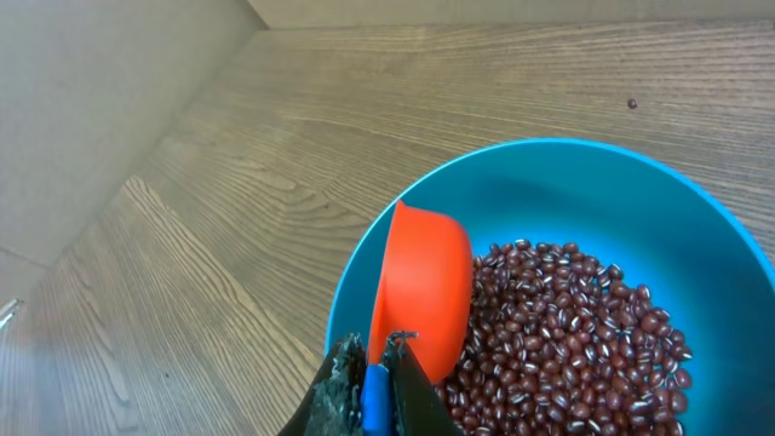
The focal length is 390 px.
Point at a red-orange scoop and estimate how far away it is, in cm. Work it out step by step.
Location: (424, 291)
Edges: (379, 284), (469, 301)
Span in pixels = sqrt((469 - 379)**2 + (301 - 284)**2) = 92 px
Real span ~ 2.9 cm
Distance from the camera = focal length * real span / span in pixels = 390 * 2.9 / 92 = 12.3 cm
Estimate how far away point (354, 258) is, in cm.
20.5
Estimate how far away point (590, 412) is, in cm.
16.6
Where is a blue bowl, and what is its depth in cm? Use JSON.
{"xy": [558, 191], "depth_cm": 19.6}
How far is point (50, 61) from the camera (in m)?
0.636
